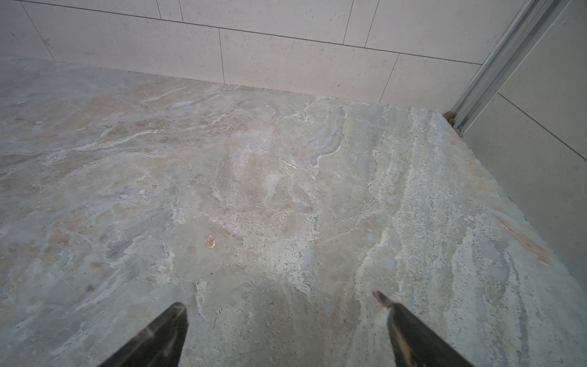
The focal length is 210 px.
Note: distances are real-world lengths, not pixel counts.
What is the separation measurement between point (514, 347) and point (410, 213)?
0.117 m

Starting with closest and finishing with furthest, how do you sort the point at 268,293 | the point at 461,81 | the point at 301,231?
1. the point at 268,293
2. the point at 301,231
3. the point at 461,81

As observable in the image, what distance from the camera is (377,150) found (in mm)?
289

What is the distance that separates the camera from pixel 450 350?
6.5 centimetres

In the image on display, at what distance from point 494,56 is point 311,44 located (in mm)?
294

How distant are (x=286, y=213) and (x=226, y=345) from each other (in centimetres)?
11.2

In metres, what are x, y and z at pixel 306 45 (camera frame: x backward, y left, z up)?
(-0.354, -0.041, 0.244)

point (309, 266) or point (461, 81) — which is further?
point (461, 81)

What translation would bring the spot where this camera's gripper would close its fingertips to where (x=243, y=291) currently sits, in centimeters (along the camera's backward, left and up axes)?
(-6.5, 2.9, -1.7)

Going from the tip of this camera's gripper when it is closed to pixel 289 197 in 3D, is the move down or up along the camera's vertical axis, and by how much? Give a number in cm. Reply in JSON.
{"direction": "up", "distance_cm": 5.1}

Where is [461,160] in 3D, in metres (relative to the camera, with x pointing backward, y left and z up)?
(-0.294, -0.255, 0.050)

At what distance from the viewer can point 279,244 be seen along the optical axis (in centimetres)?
18.7

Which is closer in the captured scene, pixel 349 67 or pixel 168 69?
pixel 349 67

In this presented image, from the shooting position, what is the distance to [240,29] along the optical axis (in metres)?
0.348

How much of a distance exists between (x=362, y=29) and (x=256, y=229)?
34.9 cm

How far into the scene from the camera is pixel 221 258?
0.174 metres

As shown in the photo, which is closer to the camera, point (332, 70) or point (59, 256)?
point (59, 256)

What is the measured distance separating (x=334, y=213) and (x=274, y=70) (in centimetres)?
30.2

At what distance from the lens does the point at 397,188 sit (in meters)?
0.246

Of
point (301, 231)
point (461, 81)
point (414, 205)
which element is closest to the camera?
point (301, 231)

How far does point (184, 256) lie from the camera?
0.172 m

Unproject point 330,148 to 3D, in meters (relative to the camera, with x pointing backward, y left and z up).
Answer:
(-0.284, -0.065, 0.063)

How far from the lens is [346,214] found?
21.5 cm

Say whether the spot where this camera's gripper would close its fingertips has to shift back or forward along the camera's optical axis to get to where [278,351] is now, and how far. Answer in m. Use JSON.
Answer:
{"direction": "forward", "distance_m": 0.044}

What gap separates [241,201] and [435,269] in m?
0.191

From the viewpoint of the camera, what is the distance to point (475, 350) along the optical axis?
0.149 metres

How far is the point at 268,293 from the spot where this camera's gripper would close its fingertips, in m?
0.069
